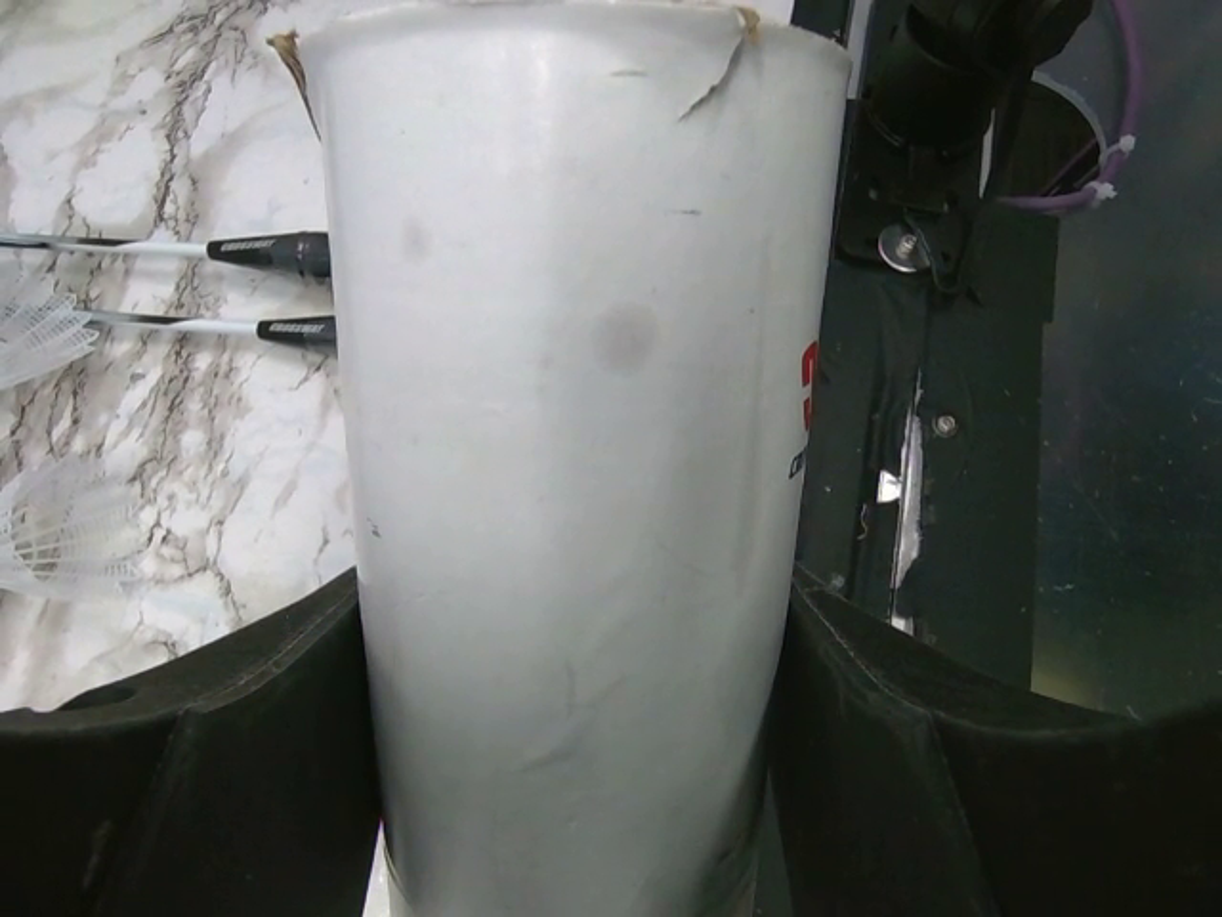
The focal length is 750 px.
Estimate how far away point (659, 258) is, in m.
0.07
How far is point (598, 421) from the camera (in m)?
0.07
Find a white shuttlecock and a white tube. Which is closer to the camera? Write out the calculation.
White shuttlecock: pixel (44, 335), depth: about 36.2 cm
White tube: pixel (579, 191), depth: about 6.6 cm
Compare the depths: 6.6 < 36.2
Closer to the camera: white tube
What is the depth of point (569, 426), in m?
0.07
